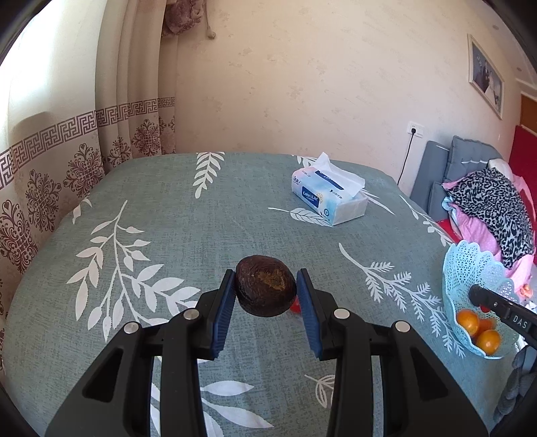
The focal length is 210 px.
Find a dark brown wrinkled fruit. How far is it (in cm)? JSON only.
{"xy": [265, 285], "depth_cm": 11.1}
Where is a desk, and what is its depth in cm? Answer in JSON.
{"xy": [168, 208], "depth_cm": 32.5}
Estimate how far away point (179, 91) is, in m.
0.84
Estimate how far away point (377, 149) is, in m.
1.16
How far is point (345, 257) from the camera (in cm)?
27.7
